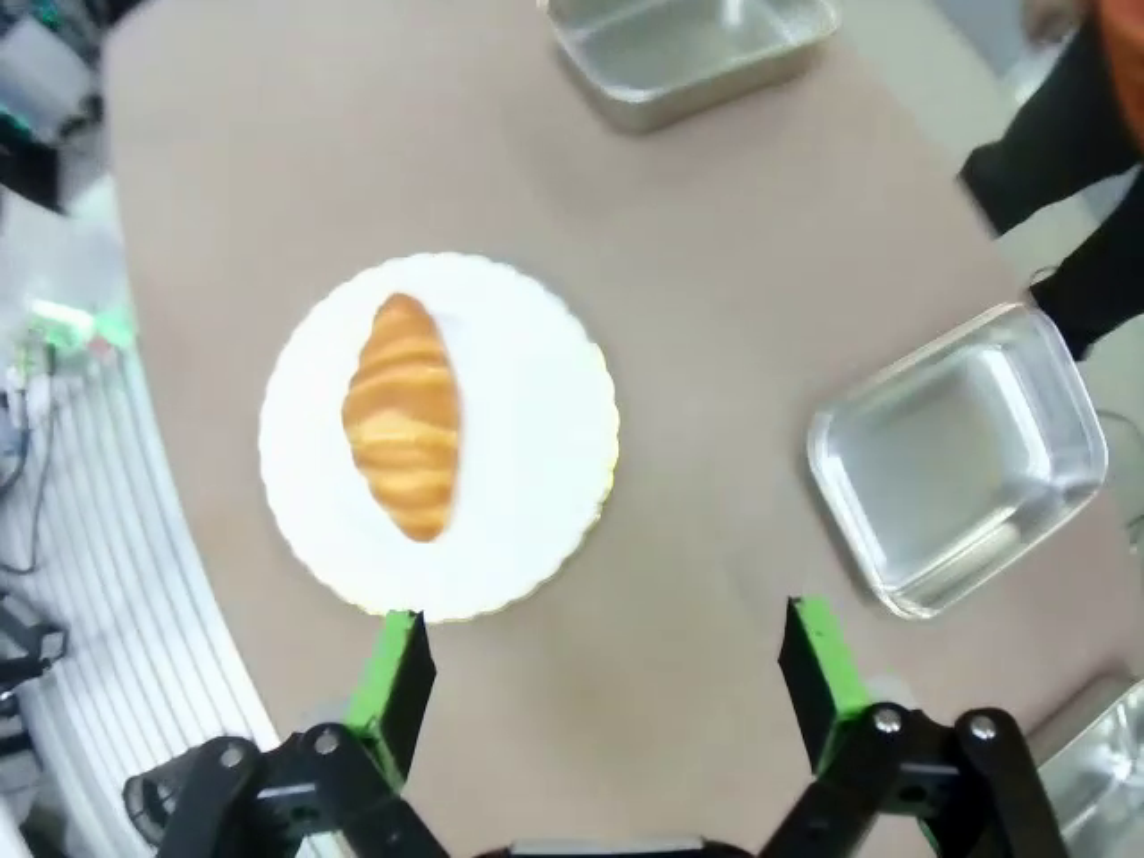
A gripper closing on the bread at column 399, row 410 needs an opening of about 6.8 cm.
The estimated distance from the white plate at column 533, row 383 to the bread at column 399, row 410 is 8.2 cm.
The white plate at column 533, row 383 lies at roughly 38.0 cm from the camera.
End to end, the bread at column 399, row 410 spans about 13.9 cm.
